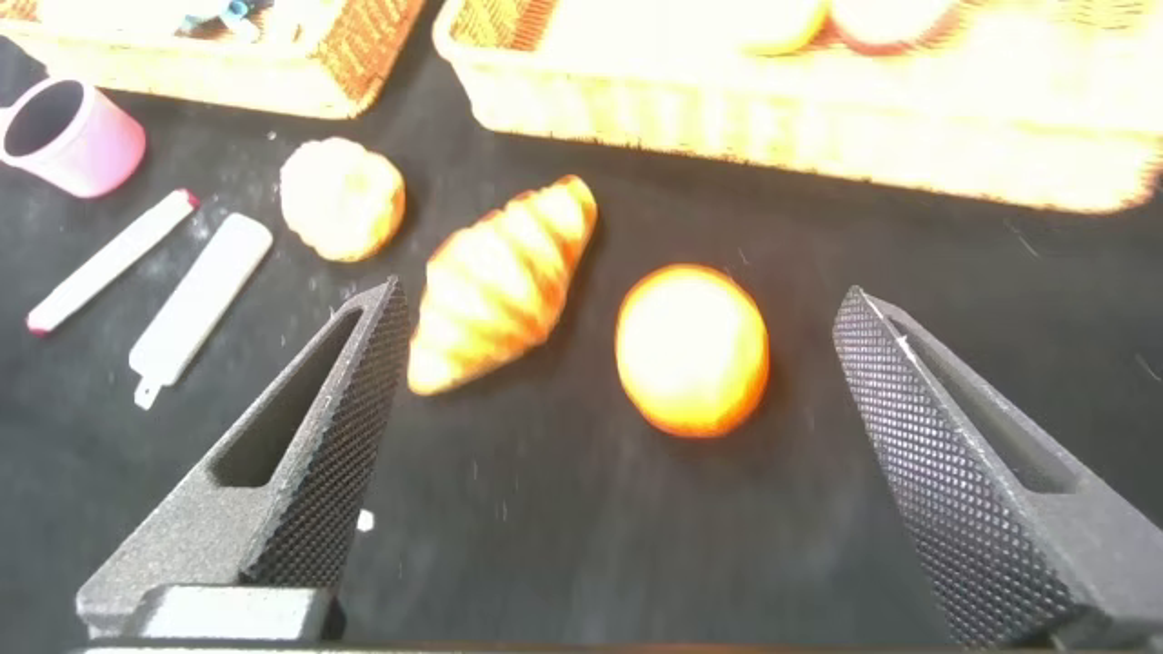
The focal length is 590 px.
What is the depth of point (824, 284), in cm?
32.2
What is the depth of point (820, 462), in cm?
28.9
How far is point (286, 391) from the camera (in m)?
0.10
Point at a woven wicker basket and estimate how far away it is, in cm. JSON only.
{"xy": [313, 69], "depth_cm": 41.8}
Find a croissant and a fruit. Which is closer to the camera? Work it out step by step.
Croissant: pixel (502, 266), depth: about 32.3 cm
Fruit: pixel (693, 333), depth: about 25.9 cm
Comparison: 25.9 < 32.3
Closer: fruit
